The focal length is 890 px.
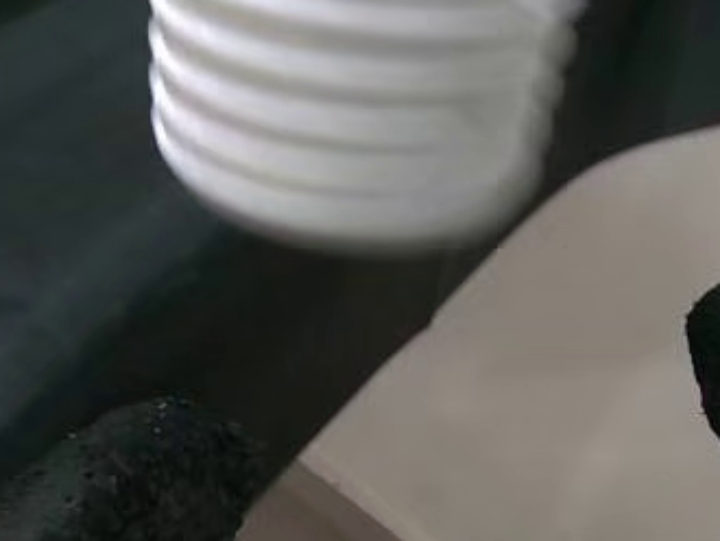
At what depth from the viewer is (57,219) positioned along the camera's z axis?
15.8cm

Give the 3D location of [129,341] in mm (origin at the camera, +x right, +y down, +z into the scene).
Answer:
(-38, 12, 151)

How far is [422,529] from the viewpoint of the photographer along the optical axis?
81.9cm

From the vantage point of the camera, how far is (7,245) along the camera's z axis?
154mm

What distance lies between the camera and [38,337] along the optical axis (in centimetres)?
14.5

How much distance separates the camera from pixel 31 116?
172 millimetres

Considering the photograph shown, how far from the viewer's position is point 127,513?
0.077m

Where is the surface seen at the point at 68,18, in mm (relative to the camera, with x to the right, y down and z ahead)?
(-59, -51, 192)

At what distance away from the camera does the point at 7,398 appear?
140 millimetres

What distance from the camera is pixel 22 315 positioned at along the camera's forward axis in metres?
0.147

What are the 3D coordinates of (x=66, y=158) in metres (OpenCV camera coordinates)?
(-0.052, -0.020, 0.166)

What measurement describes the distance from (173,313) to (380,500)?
705 mm

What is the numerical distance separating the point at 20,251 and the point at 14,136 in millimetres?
27

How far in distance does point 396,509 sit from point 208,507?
2.499 feet

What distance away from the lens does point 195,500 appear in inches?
3.51
